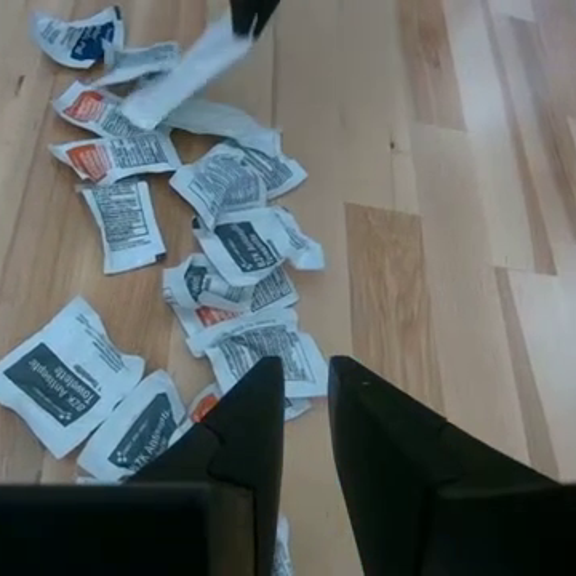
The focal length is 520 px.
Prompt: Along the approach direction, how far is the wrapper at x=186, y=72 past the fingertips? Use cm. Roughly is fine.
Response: Around 20 cm forward.

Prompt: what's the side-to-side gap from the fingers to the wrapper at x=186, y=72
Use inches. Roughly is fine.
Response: My estimate is 2 in to the left.

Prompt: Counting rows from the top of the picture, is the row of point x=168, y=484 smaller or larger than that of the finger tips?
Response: The row number is larger for point x=168, y=484.

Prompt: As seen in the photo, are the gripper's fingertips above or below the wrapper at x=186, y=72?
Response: In the photo, the gripper's fingertips are below the wrapper at x=186, y=72.

